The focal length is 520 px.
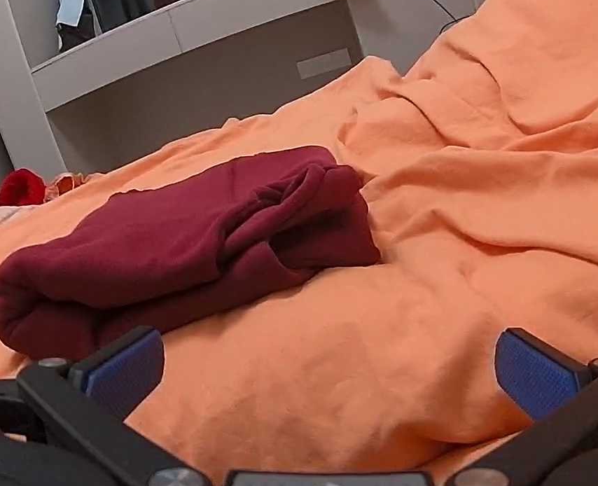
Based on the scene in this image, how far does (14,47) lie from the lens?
193.0cm

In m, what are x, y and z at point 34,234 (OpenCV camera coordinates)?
(-0.402, -0.008, 0.719)

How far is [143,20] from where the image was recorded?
6.175ft

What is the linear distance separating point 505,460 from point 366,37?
1984mm

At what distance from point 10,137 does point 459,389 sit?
2410mm

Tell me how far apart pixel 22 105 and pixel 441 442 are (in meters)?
2.349

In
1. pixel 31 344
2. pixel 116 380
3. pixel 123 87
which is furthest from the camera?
pixel 123 87

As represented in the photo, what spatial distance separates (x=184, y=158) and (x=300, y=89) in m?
1.771

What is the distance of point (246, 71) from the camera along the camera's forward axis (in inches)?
96.23

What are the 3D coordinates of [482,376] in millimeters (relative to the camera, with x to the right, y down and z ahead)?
(74, 55, 197)

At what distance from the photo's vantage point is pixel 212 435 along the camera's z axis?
8.41 inches

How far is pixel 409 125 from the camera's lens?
1.653 ft

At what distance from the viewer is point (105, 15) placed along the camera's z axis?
2515 mm

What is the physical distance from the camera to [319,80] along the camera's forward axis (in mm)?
2441

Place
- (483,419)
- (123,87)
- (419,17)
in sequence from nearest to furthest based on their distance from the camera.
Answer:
(483,419) < (419,17) < (123,87)

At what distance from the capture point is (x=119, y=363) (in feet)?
0.354

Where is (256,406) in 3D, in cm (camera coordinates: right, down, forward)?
(-1.9, 7.1, 21.8)

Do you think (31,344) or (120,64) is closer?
(31,344)

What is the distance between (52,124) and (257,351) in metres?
2.213

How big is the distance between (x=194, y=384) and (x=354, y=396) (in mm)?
80

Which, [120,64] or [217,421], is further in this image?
[120,64]

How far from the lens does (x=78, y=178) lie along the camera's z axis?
162.8 cm

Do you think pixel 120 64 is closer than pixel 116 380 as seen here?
No
